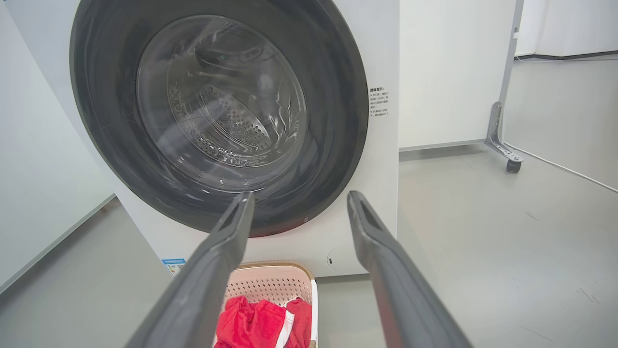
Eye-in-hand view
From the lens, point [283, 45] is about 340 millimetres away.
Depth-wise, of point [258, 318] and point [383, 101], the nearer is point [383, 101].
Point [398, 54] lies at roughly 353 millimetres from the camera.
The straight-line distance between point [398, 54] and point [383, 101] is 69 millimetres.
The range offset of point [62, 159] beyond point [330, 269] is 404 millimetres.
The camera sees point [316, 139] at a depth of 413 millimetres.
